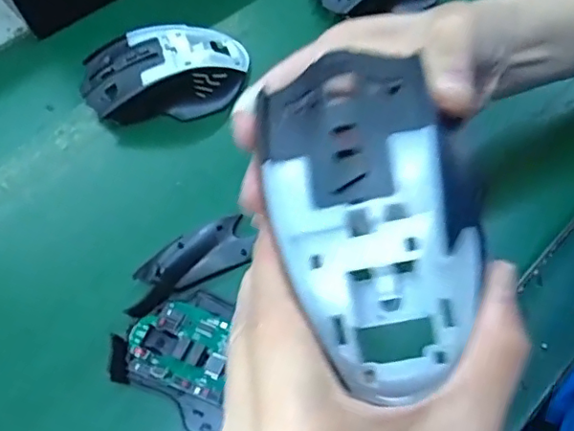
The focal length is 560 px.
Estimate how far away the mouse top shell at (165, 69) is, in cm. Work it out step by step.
Opposite edges: (82, 79), (249, 69)
Actual span ≈ 12.1 cm
Span in the image = √((249 − 82)² + (79 − 69)²) = 167 px
Distance from the camera = focal length × actual span / span in the image = 560 × 12.1 / 167 = 40.6 cm
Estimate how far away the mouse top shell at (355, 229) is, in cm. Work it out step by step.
Opposite edges: (324, 54), (434, 389)
Actual span ≈ 11.3 cm
Span in the image = √((434 − 324)² + (389 − 54)²) = 353 px
Distance from the camera = focal length × actual span / span in the image = 560 × 11.3 / 353 = 17.9 cm
